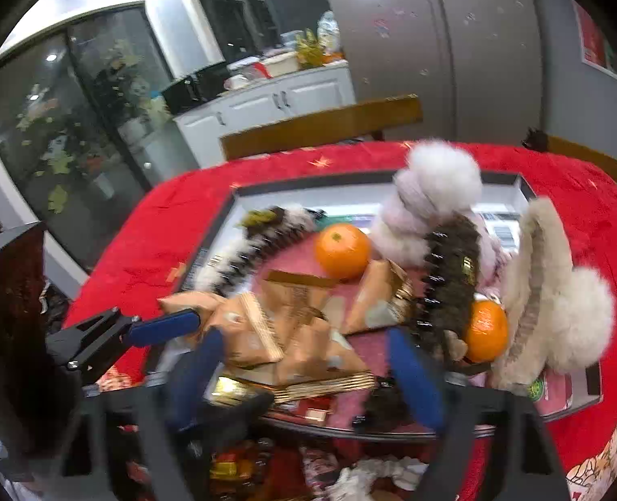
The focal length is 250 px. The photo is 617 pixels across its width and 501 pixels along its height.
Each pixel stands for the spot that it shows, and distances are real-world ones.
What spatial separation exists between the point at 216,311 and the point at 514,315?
200mm

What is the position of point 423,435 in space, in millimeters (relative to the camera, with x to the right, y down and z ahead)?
(53, 83, 81)

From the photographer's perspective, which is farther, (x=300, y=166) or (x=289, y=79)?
(x=289, y=79)

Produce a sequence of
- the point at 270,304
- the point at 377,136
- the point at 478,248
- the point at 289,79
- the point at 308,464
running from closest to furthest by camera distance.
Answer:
the point at 308,464
the point at 478,248
the point at 270,304
the point at 377,136
the point at 289,79

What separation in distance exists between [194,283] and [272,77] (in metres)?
1.577

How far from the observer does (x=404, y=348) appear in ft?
0.281

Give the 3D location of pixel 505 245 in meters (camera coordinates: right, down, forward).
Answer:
(0.165, -0.007, 0.160)

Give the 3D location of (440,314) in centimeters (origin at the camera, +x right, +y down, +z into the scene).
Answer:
(6.6, 3.2, 10.9)

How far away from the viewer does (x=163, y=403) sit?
5.9 cm

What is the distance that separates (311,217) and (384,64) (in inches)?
37.12

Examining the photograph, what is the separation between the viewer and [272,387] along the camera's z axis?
137 millimetres

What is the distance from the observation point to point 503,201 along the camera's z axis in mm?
190

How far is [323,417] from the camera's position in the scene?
116 millimetres

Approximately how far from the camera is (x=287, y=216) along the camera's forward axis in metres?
0.213

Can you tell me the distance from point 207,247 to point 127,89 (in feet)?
6.306

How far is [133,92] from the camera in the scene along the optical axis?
120.6 cm

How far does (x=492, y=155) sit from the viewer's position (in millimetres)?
257

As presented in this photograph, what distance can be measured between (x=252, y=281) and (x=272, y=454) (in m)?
0.143

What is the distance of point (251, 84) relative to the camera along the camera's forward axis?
4.401 feet

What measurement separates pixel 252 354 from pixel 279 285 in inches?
1.91

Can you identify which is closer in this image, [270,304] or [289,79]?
[270,304]

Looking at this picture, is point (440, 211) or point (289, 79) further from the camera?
point (289, 79)

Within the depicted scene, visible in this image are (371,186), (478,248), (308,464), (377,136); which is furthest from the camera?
(377,136)
